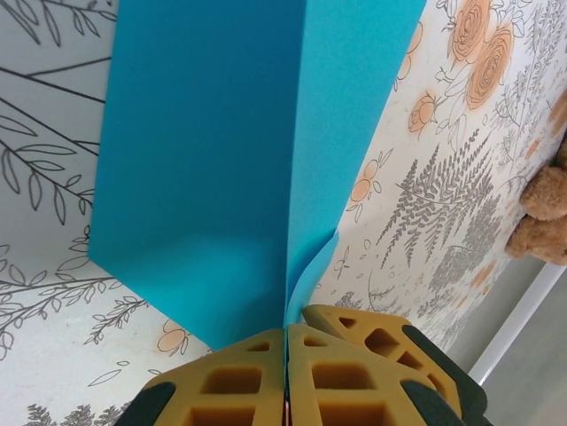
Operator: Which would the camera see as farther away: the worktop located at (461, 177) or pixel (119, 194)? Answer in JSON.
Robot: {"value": "worktop located at (461, 177)"}
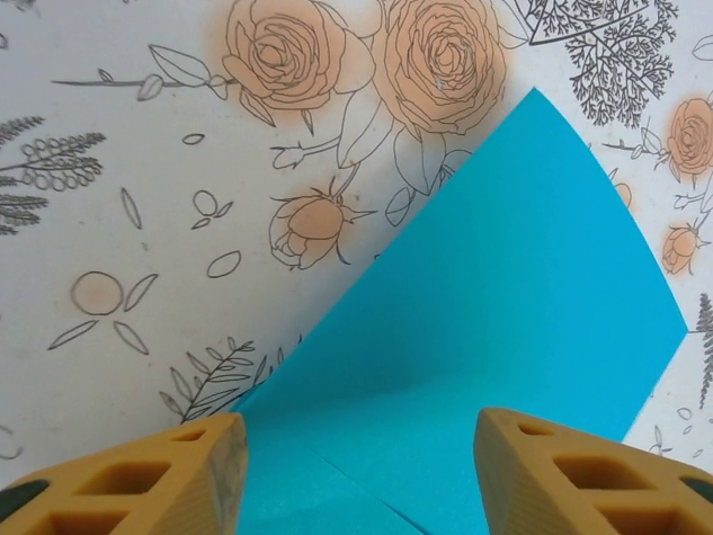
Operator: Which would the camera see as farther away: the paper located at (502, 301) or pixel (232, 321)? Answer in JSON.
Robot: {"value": "paper located at (502, 301)"}
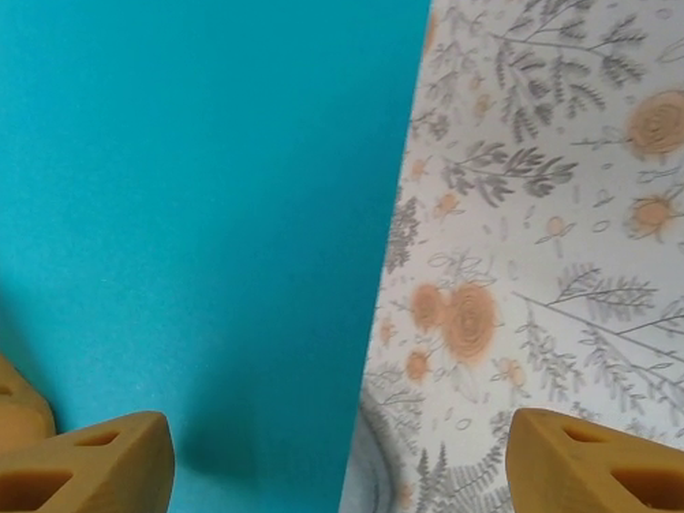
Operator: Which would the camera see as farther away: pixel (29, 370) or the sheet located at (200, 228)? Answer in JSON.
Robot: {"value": "pixel (29, 370)"}
